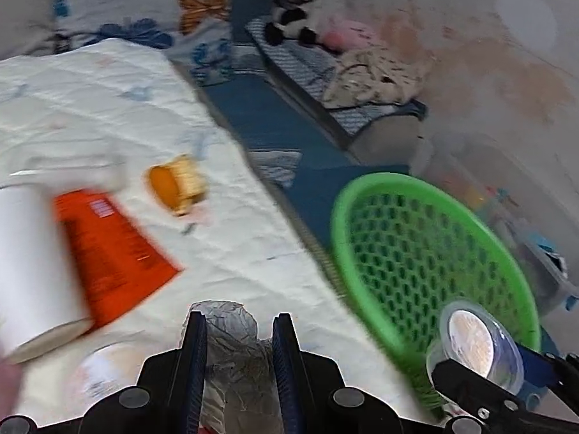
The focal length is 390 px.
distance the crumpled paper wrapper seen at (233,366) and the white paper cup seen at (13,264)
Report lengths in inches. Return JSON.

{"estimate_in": 5.0}

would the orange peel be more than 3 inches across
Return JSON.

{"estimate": false}

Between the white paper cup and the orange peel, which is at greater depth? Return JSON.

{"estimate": "orange peel"}

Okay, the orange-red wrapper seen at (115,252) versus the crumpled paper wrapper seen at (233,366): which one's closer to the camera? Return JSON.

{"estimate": "crumpled paper wrapper"}

